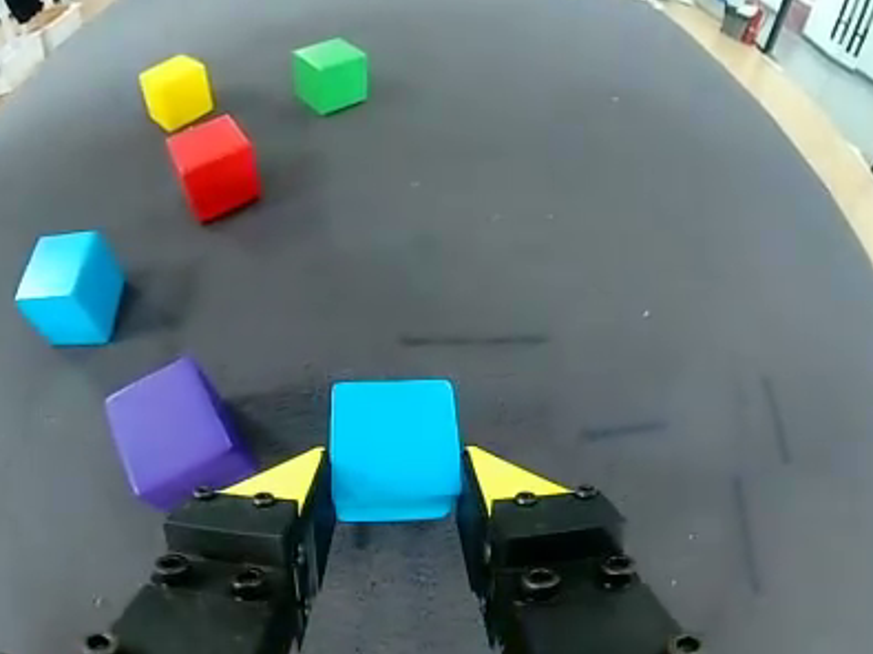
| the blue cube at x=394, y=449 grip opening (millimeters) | 30 |
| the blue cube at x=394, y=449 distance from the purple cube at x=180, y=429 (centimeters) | 5.4 |
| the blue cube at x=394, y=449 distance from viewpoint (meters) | 0.101 |
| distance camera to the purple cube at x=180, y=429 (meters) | 0.103 |
